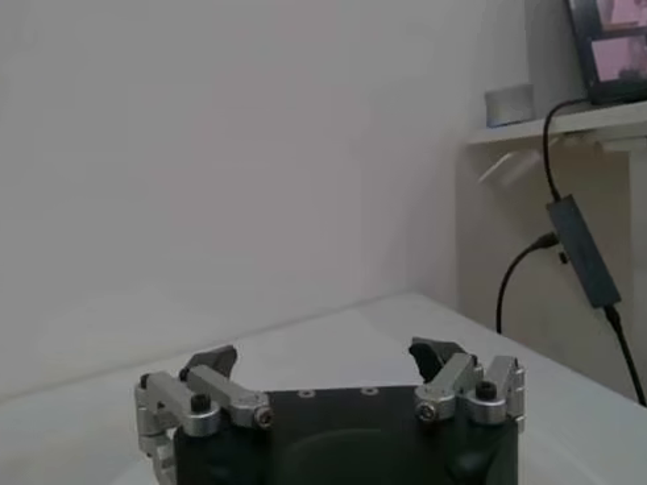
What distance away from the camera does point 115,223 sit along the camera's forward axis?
1.757 ft

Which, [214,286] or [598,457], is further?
[214,286]

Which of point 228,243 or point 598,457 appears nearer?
point 598,457

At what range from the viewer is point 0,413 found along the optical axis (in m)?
0.487

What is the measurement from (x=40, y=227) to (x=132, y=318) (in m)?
0.159

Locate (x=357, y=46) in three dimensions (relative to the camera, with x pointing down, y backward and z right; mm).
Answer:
(-265, -596, 45)

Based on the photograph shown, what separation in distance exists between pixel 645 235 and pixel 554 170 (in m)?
0.144

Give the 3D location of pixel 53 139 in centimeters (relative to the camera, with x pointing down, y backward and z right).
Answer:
(-12.4, -50.1, -32.4)

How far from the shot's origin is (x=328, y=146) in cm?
60.6

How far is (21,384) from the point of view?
20.83 inches

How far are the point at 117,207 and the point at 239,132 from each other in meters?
0.182

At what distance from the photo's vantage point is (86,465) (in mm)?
360

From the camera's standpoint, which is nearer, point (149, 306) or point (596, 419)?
point (596, 419)

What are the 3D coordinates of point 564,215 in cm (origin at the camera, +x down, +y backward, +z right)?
(-2.8, -47.5, 25.6)

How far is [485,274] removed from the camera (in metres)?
0.714

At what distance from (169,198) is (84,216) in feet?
0.344

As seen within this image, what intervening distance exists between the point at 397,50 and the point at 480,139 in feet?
0.551

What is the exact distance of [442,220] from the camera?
68.1 cm

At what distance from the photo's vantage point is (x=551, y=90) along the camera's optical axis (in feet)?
2.313

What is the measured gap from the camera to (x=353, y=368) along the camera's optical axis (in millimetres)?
461

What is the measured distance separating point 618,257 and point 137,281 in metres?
0.650

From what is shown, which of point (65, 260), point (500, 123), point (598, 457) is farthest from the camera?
point (500, 123)

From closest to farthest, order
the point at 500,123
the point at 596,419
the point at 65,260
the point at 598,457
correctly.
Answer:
the point at 598,457 → the point at 596,419 → the point at 65,260 → the point at 500,123
